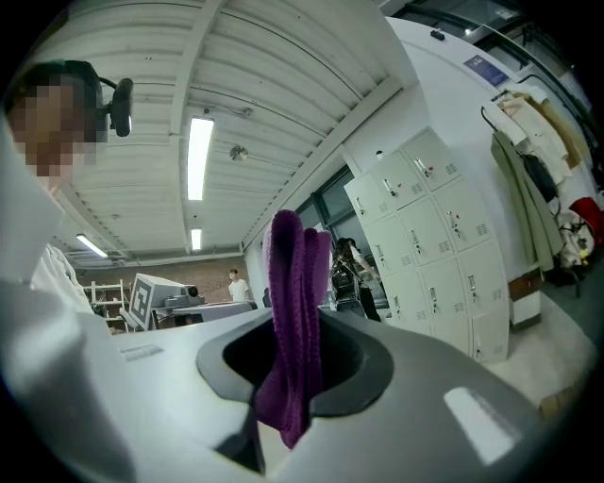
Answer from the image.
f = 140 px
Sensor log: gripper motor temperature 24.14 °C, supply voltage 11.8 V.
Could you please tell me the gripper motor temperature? The gripper motor temperature is 24.14 °C.
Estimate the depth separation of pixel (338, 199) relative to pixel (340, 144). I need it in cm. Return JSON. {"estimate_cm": 64}
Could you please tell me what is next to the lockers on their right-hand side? Several garments are hanging on the wall to the right of the lockers.
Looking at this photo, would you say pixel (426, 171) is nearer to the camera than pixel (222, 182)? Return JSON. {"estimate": true}
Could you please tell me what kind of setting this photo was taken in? It was taken indoors, in a room with a ribbed white ceiling and strip lights.
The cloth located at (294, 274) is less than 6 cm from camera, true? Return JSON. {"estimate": false}
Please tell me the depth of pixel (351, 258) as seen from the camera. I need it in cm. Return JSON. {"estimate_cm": 160}
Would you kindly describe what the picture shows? A wrist or gripper camera view shows a folded purple cloth held up in the gripper, with lockers, hanging clothes and a few people in the room behind it.
